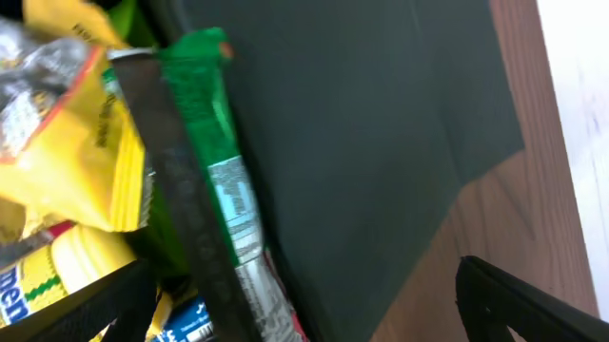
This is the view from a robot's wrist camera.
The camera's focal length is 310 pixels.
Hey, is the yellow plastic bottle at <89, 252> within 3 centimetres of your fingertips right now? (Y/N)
N
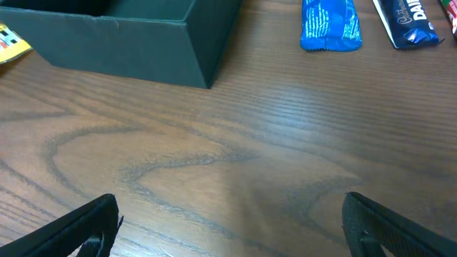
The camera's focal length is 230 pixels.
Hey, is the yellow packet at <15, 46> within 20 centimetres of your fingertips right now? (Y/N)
N
